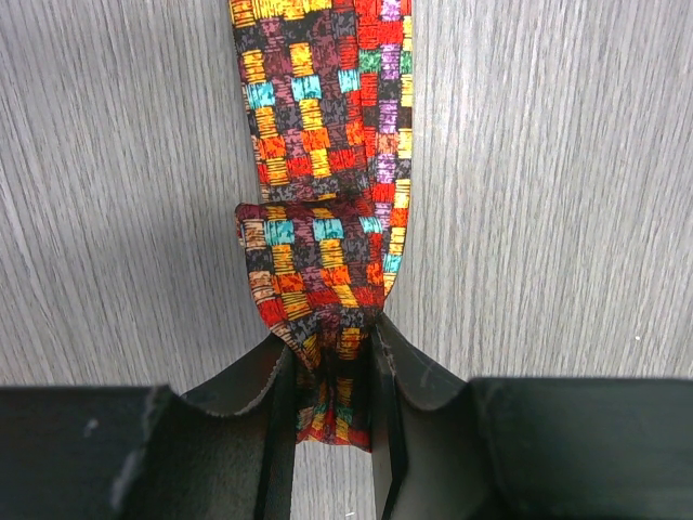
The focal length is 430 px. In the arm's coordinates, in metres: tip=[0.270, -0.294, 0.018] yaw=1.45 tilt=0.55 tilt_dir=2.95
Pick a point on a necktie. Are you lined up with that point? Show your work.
Necktie: pixel (326, 64)
Where the gripper would land: (338, 314)
Error right in the picture ≈ -0.004 m
Error up in the picture ≈ 0.079 m
Picture right, in the arm's axes = (cos(yaw), sin(yaw)) = (cos(1.45), sin(1.45)) = (0.121, 0.993)
Picture up, in the arm's axes = (-sin(yaw), cos(yaw)) = (-0.993, 0.121)
Move = error right * picture right + error up * picture up = -0.004 * (0.121, 0.993) + 0.079 * (-0.993, 0.121) = (-0.079, 0.006) m
New position = tip + move = (0.270, -0.294) + (-0.079, 0.006) = (0.191, -0.288) m
Distance to move = sqrt((-0.079)^2 + 0.006^2) = 0.079 m
Lined up (within 0.02 m)? 0.079 >= 0.02, so no
